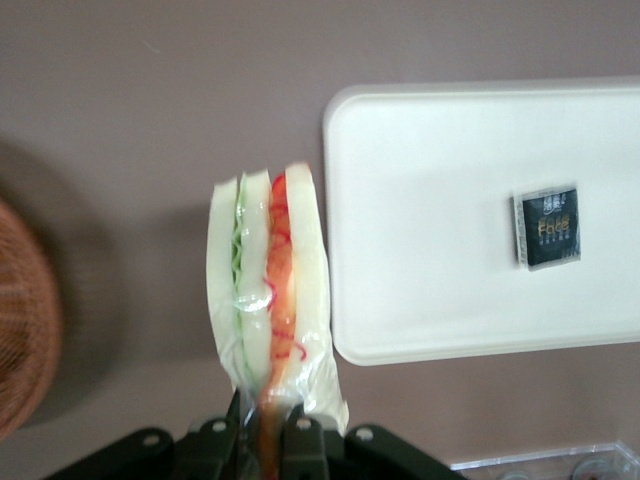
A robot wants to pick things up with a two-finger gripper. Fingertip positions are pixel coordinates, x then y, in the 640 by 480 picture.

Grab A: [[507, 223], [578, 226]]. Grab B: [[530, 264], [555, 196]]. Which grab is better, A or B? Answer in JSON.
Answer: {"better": "A", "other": "too_narrow"}

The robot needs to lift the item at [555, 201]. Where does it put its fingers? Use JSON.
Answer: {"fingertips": [[504, 253], [584, 233]]}

